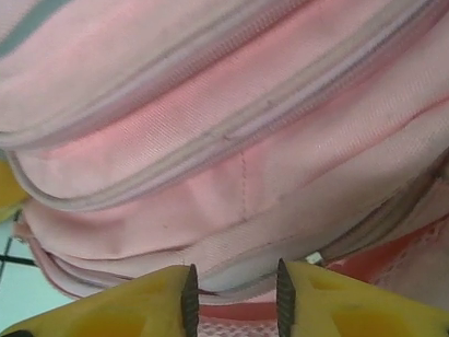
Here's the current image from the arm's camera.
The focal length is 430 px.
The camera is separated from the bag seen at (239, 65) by 14.0cm.
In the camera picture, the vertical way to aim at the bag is up.
